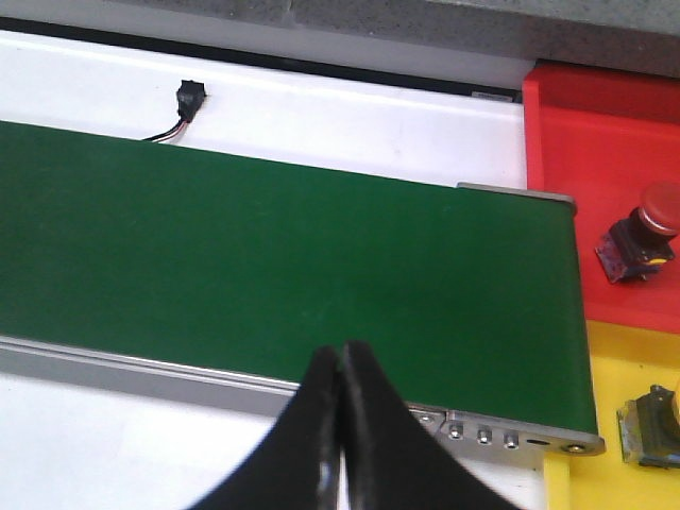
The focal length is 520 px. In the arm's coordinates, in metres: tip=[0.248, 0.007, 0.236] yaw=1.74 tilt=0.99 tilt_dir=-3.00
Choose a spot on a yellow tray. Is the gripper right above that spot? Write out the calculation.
Yellow tray: at (631, 358)
Going straight down, the gripper lands: below the image
Offset right in the image ≈ 0.199 m
Offset up in the image ≈ 0.101 m
Image right, in the arm's axes = (cos(yaw), sin(yaw)) = (cos(1.74), sin(1.74)) = (-0.168, 0.986)
Image up, in the arm's axes = (-sin(yaw), cos(yaw)) = (-0.986, -0.168)
Move = offset right * image right + offset up * image up = 0.199 * (-0.168, 0.986) + 0.101 * (-0.986, -0.168) = (-0.133, 0.179) m
Goal = tip + move = (0.248, 0.007) + (-0.133, 0.179) = (0.115, 0.186) m
Distance to move = sqrt((-0.133)^2 + 0.179^2) = 0.223 m
Lined up (within 0.02 m)? 0.223 >= 0.02, so no
